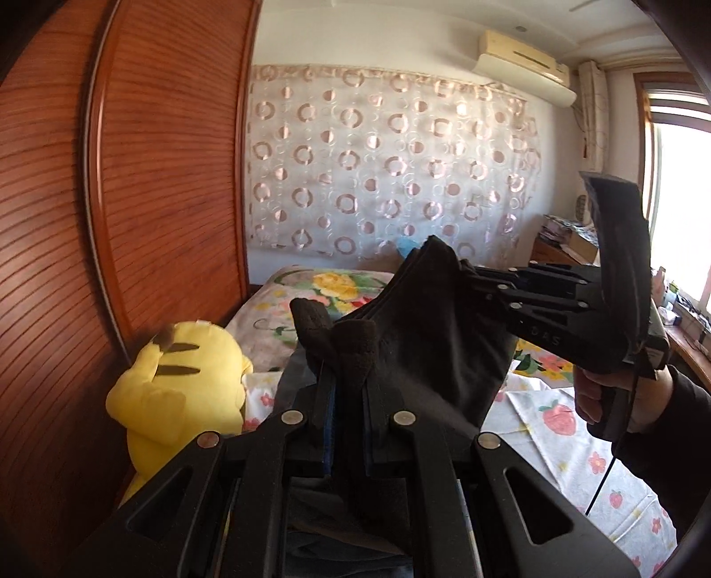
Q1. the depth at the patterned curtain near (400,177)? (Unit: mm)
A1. ~1723 mm

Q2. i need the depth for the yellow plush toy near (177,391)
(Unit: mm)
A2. ~360 mm

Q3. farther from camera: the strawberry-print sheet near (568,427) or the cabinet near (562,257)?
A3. the cabinet

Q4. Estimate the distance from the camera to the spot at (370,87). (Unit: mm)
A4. ~1436 mm

